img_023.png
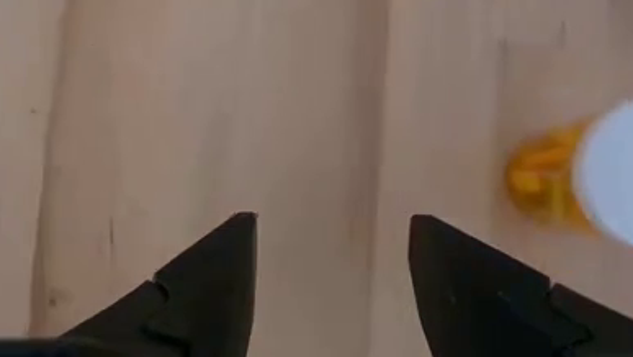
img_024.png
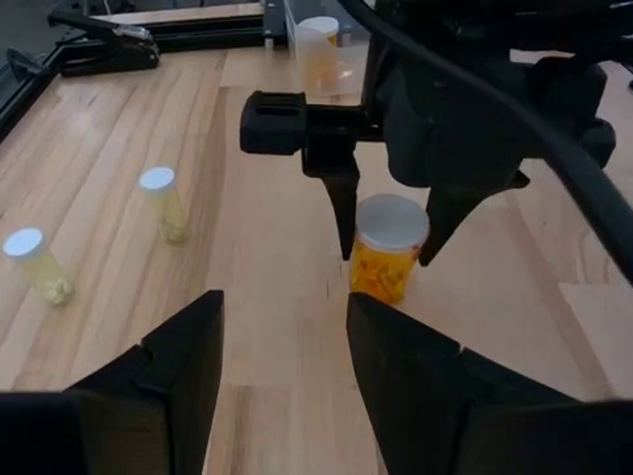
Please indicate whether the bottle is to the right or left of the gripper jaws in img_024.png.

left

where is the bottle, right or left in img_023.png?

right

